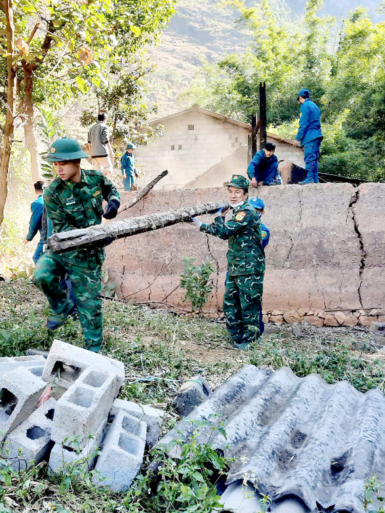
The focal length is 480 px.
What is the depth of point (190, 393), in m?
3.11
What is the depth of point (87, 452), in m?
2.42
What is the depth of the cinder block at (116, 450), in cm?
236.1
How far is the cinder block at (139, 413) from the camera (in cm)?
279.1
